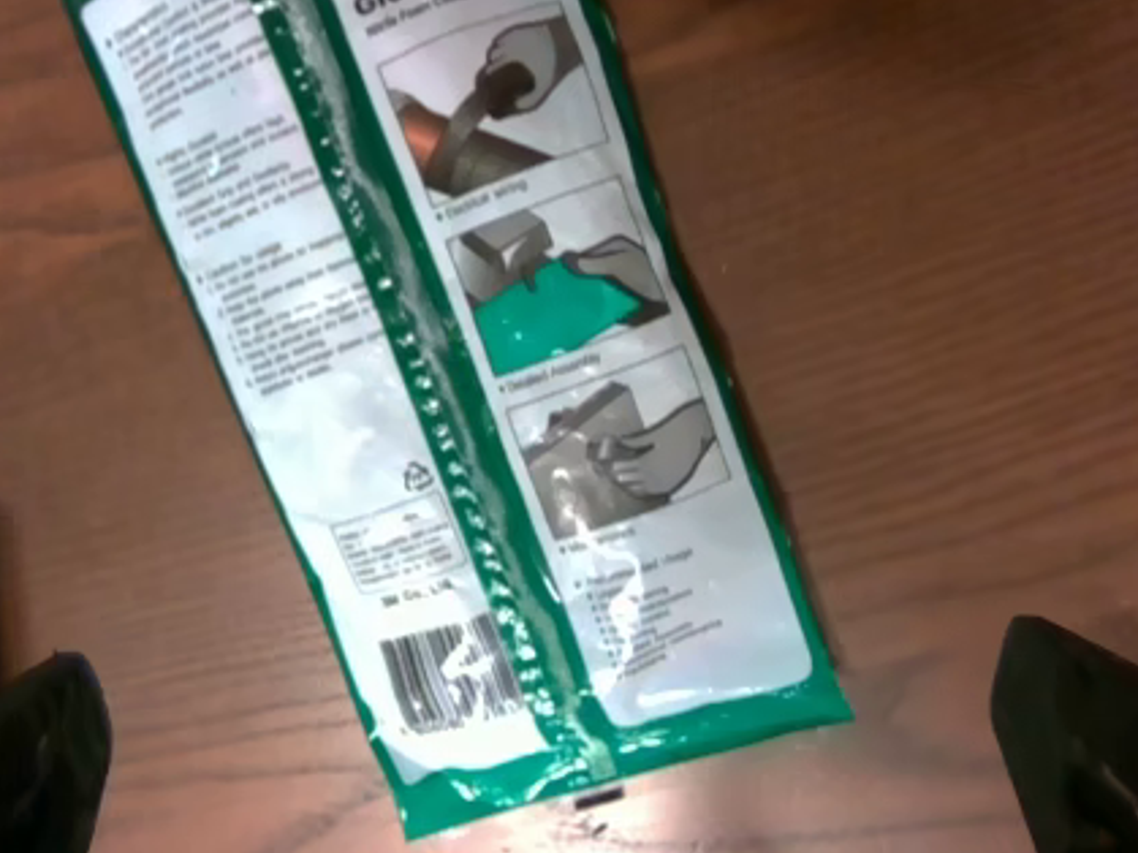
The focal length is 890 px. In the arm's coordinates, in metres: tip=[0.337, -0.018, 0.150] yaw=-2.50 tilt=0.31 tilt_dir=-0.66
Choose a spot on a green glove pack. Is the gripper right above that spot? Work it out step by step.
Green glove pack: pixel (357, 69)
Spot straight below the gripper: (575, 452)
Error right in the image ≈ -0.057 m
Error up in the image ≈ 0.099 m
Image right, in the arm's axes = (cos(yaw), sin(yaw)) = (cos(-2.50), sin(-2.50)) = (-0.801, -0.598)
Image up, in the arm's axes = (-sin(yaw), cos(yaw)) = (0.598, -0.801)
Move = error right · image right + error up · image up = -0.057 · (-0.801, -0.598) + 0.099 · (0.598, -0.801) = (0.105, -0.045) m
Goal = tip + move = (0.337, -0.018) + (0.105, -0.045) = (0.442, -0.063) m
Distance to move = √(0.105² + (-0.045)²) = 0.114 m
Lined up (within 0.02 m)? 0.114 ≥ 0.02, so no
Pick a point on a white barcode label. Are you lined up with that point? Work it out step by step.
White barcode label: pixel (446, 664)
Spot straight below the gripper: (575, 452)
Error right in the image ≈ -0.036 m
Error up in the image ≈ -0.064 m
Image right, in the arm's axes = (cos(yaw), sin(yaw)) = (cos(-2.50), sin(-2.50)) = (-0.801, -0.598)
Image up, in the arm's axes = (-sin(yaw), cos(yaw)) = (0.598, -0.801)
Move = error right · image right + error up · image up = -0.036 · (-0.801, -0.598) + (-0.064) · (0.598, -0.801) = (-0.009, 0.073) m
Goal = tip + move = (0.337, -0.018) + (-0.009, 0.073) = (0.328, 0.055) m
Distance to move = √((-0.009)² + 0.073²) = 0.074 m
Lined up (within 0.02 m)? 0.074 ≥ 0.02, so no
